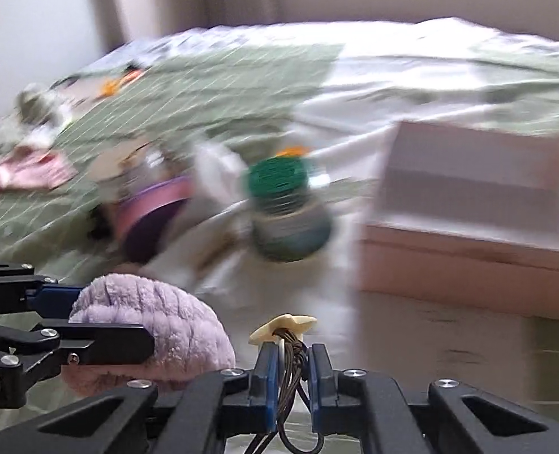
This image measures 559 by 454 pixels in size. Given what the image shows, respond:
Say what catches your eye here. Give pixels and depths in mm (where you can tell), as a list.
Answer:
- thin dark hair tie [286,383]
- green-lidded jar [288,211]: 346 mm
- shallow pink box [478,205]: 403 mm

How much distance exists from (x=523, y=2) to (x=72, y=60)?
207.1 cm

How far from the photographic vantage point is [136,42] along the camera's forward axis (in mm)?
1599

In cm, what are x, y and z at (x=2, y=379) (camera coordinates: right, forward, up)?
(-10.3, 12.3, -5.4)

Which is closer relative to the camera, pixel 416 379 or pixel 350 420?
pixel 350 420

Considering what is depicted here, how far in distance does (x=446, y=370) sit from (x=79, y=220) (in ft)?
1.36

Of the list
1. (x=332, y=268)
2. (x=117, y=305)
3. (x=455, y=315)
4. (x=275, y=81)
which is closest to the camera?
(x=117, y=305)

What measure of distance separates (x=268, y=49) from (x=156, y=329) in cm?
99.7

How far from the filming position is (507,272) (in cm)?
26.9

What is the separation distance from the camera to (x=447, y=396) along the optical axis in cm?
7.6

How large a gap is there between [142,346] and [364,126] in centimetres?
48.5

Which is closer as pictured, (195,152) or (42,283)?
(42,283)

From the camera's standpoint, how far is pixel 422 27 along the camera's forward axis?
110.1 cm

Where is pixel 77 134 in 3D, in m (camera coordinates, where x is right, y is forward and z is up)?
(-0.407, 0.768, 0.191)

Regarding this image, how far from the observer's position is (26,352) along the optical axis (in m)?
0.14

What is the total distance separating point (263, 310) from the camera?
1.107 feet

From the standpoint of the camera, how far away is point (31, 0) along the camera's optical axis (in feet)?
4.19

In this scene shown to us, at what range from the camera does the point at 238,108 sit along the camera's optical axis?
70.2 centimetres
